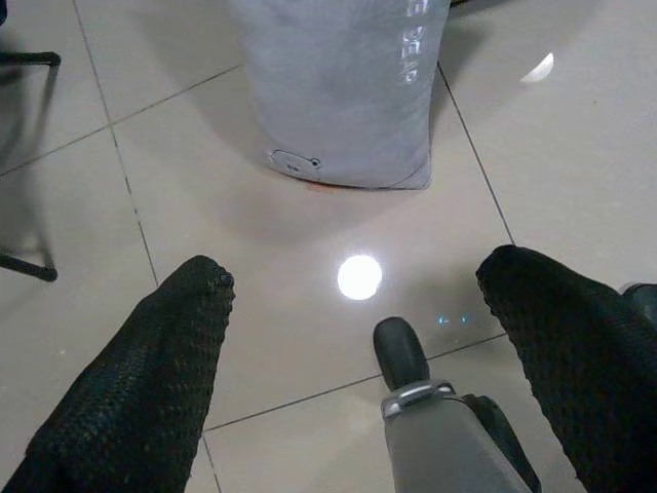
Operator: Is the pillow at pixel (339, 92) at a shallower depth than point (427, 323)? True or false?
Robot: True
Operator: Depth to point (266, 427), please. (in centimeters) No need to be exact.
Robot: About 66 centimeters from the camera.
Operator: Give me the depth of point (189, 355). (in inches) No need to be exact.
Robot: 3 inches from the camera.
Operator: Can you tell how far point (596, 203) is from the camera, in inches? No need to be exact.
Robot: Looks like 24 inches.
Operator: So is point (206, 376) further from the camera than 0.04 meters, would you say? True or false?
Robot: True
